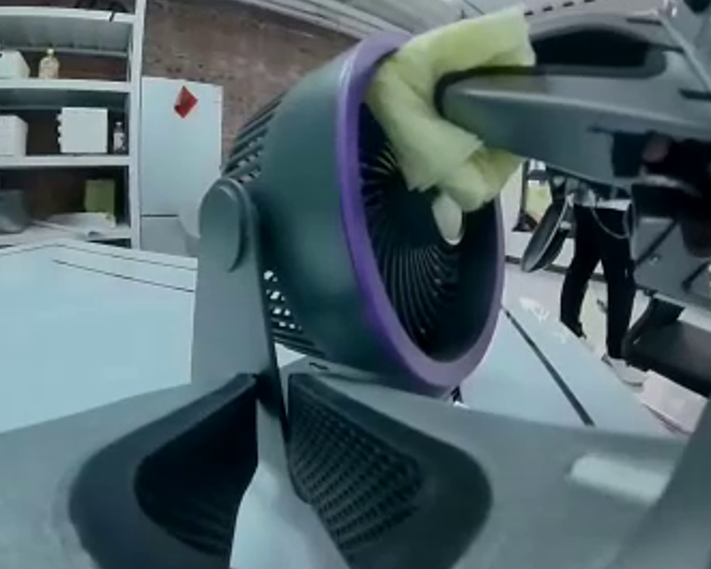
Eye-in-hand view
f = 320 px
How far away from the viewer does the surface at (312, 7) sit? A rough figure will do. Approximately 88 in.
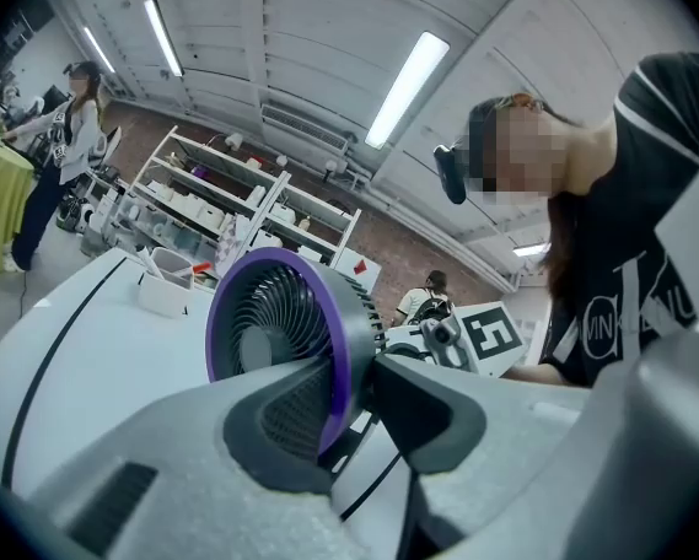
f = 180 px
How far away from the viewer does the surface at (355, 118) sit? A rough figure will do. Approximately 70 in.
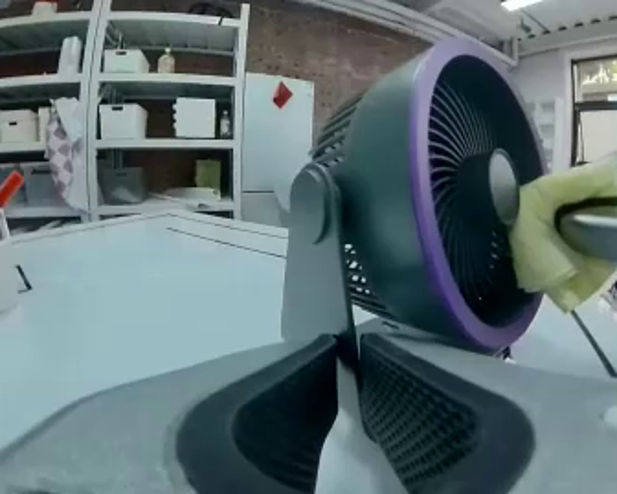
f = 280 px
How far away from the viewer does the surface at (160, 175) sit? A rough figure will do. Approximately 86 in.
